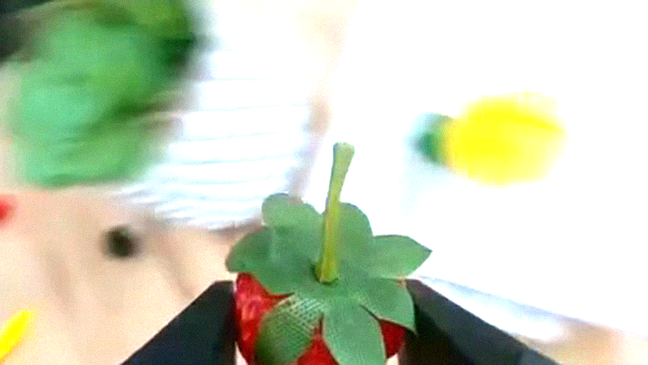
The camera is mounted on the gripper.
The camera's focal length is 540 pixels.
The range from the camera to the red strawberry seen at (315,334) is 0.085 m.
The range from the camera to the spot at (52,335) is 0.420 m.
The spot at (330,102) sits 0.380 m from the camera.
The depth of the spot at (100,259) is 0.423 m.
